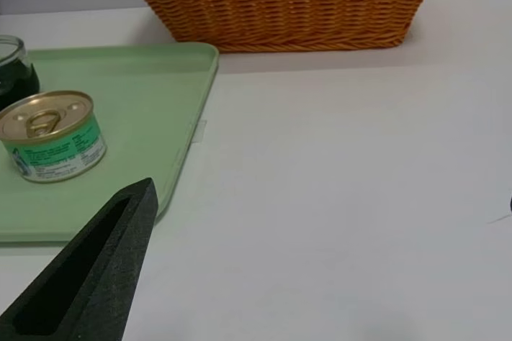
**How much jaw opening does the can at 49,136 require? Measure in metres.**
Just about 0.058m.

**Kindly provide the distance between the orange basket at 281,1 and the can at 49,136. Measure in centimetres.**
The distance is about 23.1cm.

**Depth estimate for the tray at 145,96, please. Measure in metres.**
I'd estimate 0.399m.

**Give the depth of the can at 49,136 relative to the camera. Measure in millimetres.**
I'd estimate 291mm.

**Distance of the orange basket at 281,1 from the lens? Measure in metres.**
Depth: 0.409m.

